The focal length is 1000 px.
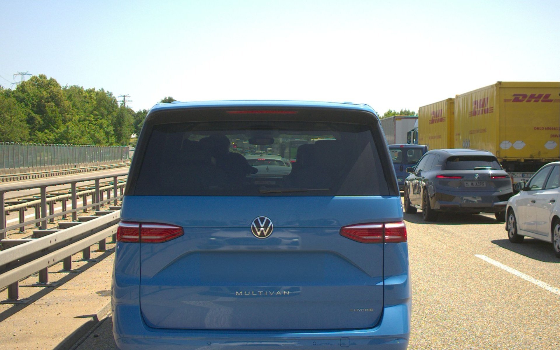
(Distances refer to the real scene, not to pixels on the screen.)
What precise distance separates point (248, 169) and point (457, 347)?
2756 millimetres

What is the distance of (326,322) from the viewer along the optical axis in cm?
582

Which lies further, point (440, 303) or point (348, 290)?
point (440, 303)

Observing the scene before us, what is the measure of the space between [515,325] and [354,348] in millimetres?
3756

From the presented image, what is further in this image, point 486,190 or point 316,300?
point 486,190

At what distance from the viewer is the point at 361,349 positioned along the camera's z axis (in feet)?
18.9

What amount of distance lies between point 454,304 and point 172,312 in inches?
205

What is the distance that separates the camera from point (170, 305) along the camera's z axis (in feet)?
19.1

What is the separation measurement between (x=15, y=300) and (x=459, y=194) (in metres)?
14.2

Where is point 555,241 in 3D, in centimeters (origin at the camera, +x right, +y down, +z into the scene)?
(433, 108, 1559)

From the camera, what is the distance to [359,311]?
5848mm

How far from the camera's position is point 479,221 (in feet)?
76.4

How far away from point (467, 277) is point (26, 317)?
6.00m

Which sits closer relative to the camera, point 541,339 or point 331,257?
point 331,257

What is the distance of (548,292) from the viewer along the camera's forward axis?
37.3ft

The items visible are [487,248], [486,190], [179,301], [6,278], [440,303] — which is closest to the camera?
[179,301]

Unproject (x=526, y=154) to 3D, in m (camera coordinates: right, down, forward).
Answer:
(8.53, -0.58, 34.39)

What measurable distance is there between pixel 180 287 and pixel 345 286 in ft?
3.18

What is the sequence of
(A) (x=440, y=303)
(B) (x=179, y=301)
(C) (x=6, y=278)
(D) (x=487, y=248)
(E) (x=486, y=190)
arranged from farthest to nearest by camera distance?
(E) (x=486, y=190) > (D) (x=487, y=248) > (A) (x=440, y=303) > (C) (x=6, y=278) > (B) (x=179, y=301)

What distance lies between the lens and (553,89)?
113 ft

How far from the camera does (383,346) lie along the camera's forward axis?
577cm

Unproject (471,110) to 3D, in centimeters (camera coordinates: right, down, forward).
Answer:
(775, -242, 3999)

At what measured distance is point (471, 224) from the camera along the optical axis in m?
22.4
